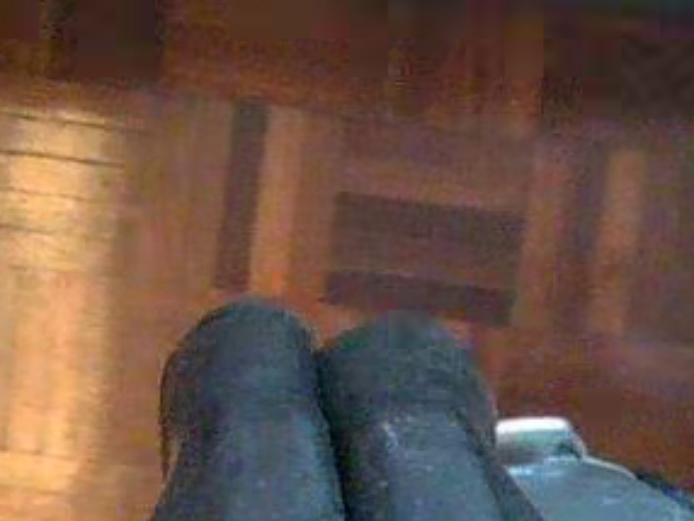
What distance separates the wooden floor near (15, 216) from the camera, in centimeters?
66.2

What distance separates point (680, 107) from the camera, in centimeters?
70.4

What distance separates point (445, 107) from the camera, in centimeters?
69.1

